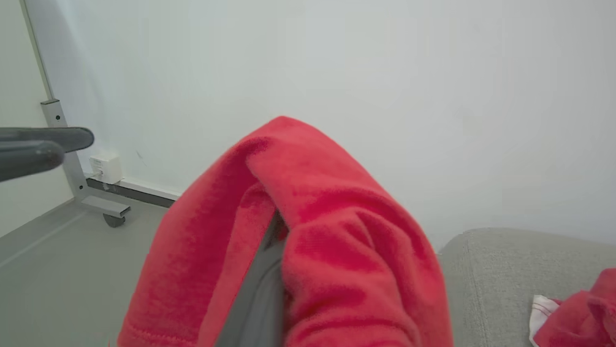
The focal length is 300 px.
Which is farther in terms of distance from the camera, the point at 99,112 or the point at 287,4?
the point at 99,112

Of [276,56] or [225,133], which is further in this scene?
[225,133]

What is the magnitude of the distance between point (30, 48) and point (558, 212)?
4.131 ft

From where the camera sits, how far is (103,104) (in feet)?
2.93

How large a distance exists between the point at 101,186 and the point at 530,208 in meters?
1.24

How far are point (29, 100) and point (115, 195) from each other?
38.4 cm

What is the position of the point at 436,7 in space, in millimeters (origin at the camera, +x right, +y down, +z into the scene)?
(224, -291, 530)

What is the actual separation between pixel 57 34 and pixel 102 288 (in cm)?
73.2

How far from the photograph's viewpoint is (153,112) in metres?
0.84

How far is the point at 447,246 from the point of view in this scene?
1.533ft

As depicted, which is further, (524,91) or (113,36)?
(113,36)

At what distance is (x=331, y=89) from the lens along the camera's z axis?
0.65 metres

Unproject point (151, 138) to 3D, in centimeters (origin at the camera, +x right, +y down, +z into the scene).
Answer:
(-46.9, -10.4, 88.7)

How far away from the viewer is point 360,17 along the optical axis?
1.894ft

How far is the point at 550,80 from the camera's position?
1.686 ft

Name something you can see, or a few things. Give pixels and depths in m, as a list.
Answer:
- wall socket [105,167]: 0.942 m

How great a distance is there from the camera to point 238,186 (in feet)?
0.34

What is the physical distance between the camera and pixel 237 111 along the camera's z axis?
0.75m
